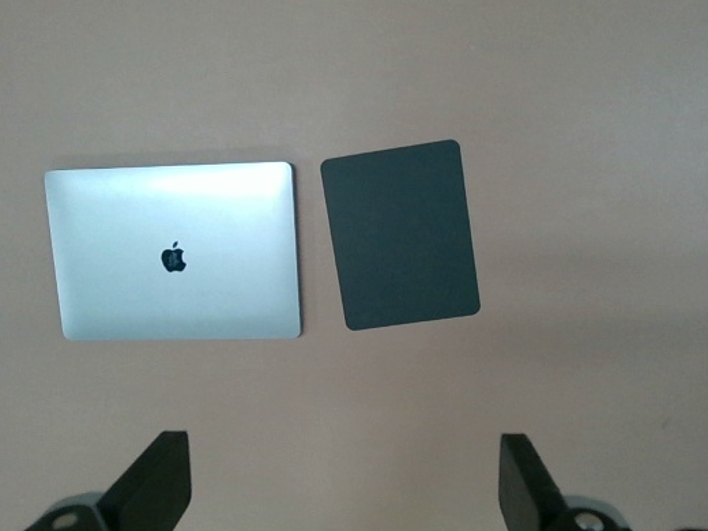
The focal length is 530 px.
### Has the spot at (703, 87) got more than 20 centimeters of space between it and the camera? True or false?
true

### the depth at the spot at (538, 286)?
62.0 centimeters

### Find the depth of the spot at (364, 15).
59.5 centimeters

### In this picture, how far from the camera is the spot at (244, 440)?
68.6 centimeters

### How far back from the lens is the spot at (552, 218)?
60.7 centimeters

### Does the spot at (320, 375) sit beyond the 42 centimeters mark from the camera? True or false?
true

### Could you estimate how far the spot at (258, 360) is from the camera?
66.8 centimeters

